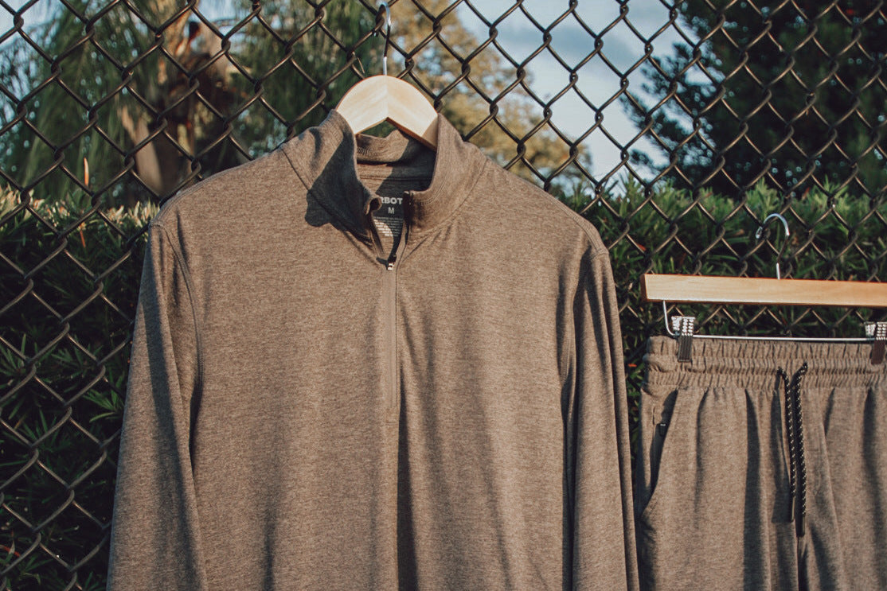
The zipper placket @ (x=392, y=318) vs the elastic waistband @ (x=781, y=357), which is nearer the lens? Should be the zipper placket.
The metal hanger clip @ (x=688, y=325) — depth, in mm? Looks like 1123mm.
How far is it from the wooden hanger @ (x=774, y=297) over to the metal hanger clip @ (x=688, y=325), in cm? roughly 13.4cm
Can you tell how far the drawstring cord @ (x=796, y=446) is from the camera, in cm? Maybe 114.0cm.
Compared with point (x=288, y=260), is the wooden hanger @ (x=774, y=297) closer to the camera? no
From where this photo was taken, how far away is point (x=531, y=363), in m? Somewhere near 1.026m.
